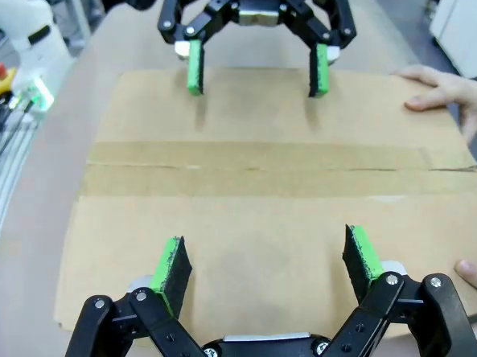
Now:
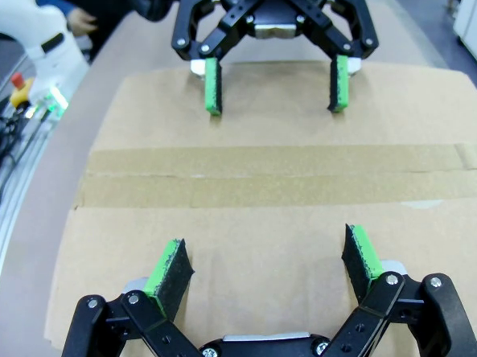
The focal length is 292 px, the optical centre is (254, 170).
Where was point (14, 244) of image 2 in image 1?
[7, 235]
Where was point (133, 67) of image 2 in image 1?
[120, 62]
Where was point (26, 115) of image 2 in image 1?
[10, 105]
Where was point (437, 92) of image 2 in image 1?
[407, 98]
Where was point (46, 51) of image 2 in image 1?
[32, 43]
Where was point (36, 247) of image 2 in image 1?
[29, 237]
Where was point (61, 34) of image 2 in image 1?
[48, 27]
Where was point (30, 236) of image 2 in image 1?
[22, 227]
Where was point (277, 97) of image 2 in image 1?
[263, 99]
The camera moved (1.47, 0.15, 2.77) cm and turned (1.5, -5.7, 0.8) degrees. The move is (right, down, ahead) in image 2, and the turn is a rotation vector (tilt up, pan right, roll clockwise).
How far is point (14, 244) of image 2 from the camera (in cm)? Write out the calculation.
Match in image 1: (7, 235)
Lens distortion: too large to triangulate
Estimated depth ≈ 26.9 cm
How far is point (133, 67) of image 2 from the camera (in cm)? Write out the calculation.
Match in image 1: (120, 62)
Lens distortion: too large to triangulate
Estimated depth ≈ 44.5 cm
